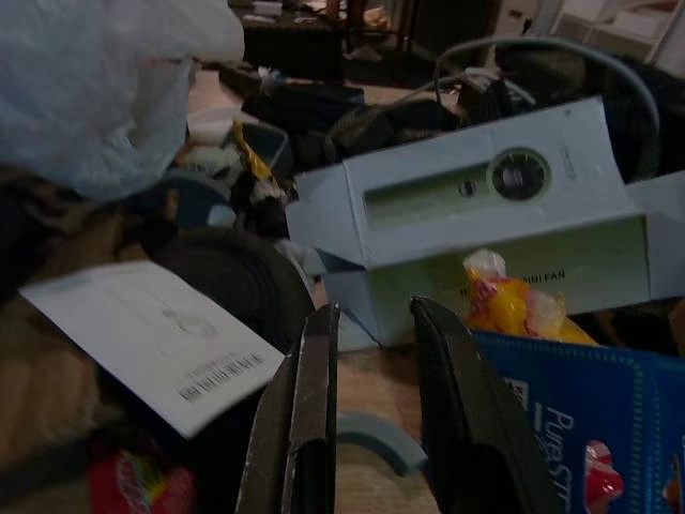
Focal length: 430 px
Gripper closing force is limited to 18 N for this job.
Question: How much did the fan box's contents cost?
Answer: The photo doesn't show the price, so I can't tell.

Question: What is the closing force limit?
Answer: 18 N

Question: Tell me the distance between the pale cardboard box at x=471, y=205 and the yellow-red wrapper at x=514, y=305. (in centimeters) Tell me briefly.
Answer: Around 8.8 cm.

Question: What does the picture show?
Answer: Two dark gripper fingers reach into a cluttered pile with an opened mini fan box, a white card, a blue package, colorful wrappers and a plastic bag.

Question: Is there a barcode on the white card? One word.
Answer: Yes

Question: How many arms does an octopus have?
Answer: An octopus has eight arms.

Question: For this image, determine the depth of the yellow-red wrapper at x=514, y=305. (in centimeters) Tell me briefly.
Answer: About 23.8 cm from the camera.

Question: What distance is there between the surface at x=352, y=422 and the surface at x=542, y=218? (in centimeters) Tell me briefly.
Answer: Roughly 17.8 cm.

